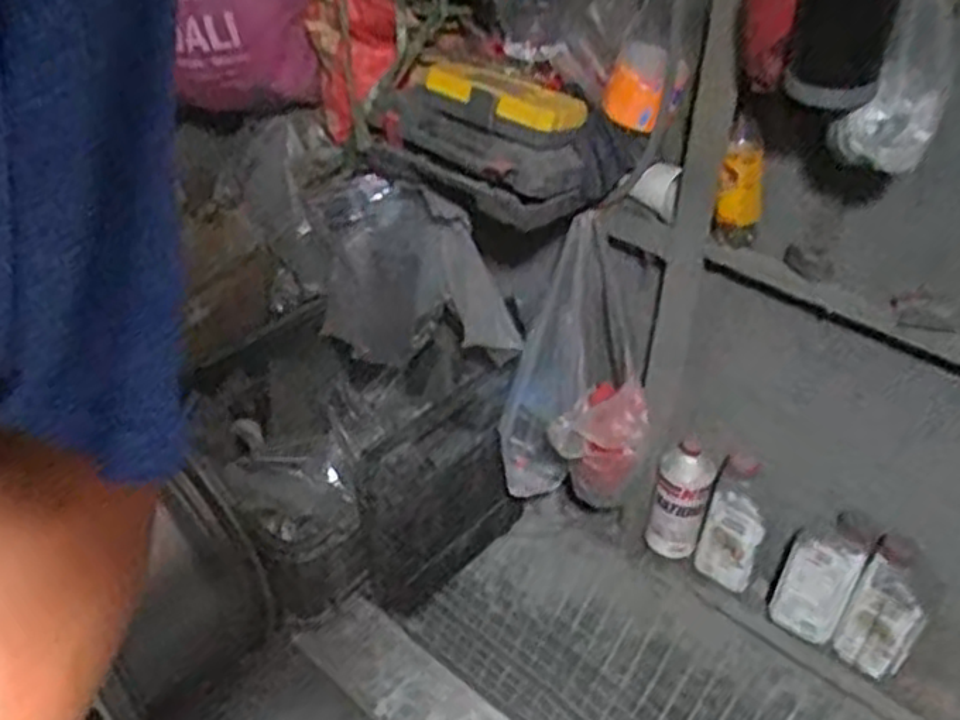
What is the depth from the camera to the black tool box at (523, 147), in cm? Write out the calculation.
Edge pixels: (391, 96), (611, 190)
Real size across the view ≈ 29.5 cm
Apparent size = √((611 - 391)² + (190 - 96)²) = 239 px
Focal length ≈ 920 px
Distance = focal length × real size / apparent size = 920 × 29.5 / 239 = 113.6 cm
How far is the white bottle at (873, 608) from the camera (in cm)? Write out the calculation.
Edge pixels: (917, 546), (857, 671)
Real size across the view ≈ 18.4 cm
Apparent size = √((917 - 857)² + (671 - 546)²) = 139 px
Distance = focal length × real size / apparent size = 920 × 18.4 / 139 = 121.8 cm
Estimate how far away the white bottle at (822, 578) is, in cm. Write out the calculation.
Edge pixels: (849, 512), (798, 637)
Real size across the view ≈ 19.0 cm
Apparent size = √((849 - 798)² + (637 - 512)²) = 135 px
Distance = focal length × real size / apparent size = 920 × 19.0 / 135 = 129.5 cm
